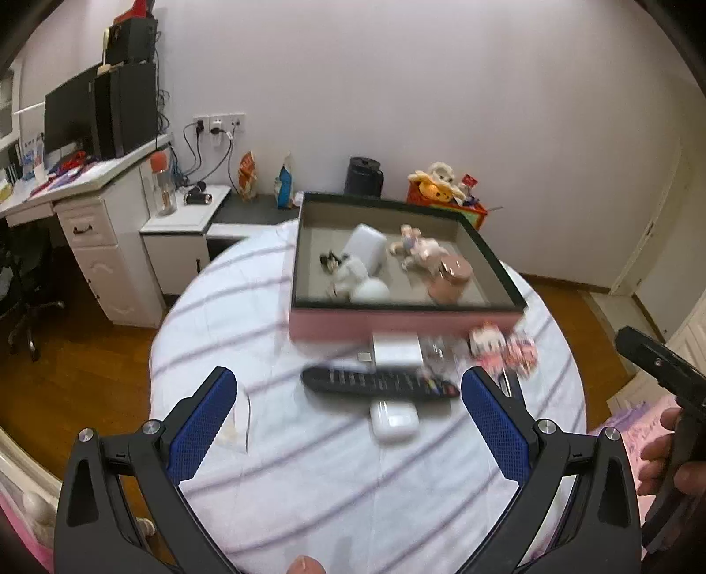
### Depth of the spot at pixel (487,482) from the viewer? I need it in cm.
17.8 cm

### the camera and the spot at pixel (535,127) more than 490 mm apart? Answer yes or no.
Yes

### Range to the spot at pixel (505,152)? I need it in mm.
1070 mm

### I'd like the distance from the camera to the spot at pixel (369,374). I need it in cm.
23.5 cm

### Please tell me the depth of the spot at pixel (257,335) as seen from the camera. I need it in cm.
26.7 cm

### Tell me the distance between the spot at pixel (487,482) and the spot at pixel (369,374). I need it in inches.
6.2 in

